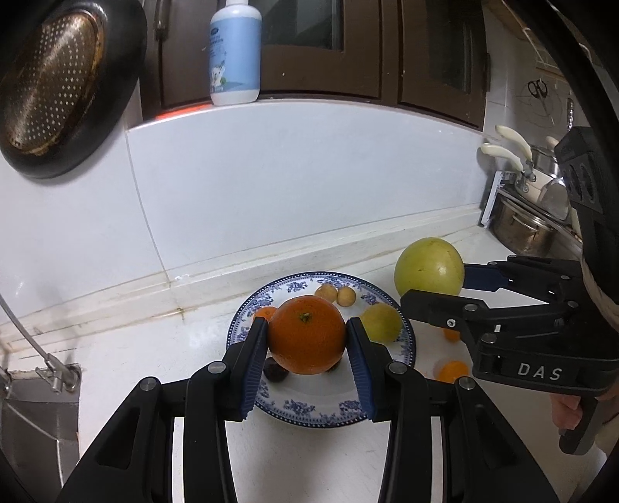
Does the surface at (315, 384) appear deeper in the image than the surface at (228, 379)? yes
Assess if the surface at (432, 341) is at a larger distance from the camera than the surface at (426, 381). yes
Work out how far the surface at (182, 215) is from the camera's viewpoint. 24.7 centimetres
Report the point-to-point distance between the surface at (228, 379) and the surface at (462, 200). 58.4 centimetres
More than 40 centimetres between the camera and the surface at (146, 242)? no
